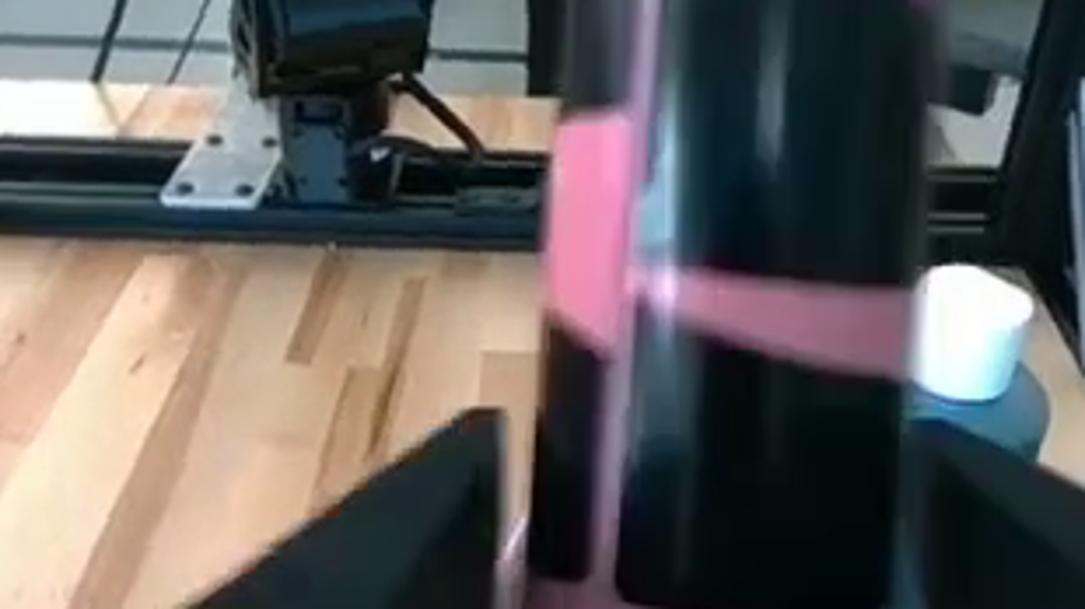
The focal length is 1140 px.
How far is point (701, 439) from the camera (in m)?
0.087
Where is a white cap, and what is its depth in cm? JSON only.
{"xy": [978, 309], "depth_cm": 27.0}
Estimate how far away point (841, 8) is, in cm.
8.9
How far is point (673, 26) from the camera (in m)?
0.089
